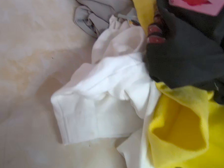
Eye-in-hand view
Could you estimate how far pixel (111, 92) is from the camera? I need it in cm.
18.5 centimetres
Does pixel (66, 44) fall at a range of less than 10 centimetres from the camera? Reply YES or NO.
NO
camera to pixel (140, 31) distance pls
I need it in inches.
8.6 inches
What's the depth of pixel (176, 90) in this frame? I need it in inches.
7.4 inches
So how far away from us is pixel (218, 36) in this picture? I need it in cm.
17.9 centimetres
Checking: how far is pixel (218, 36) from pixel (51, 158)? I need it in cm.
21.1 centimetres
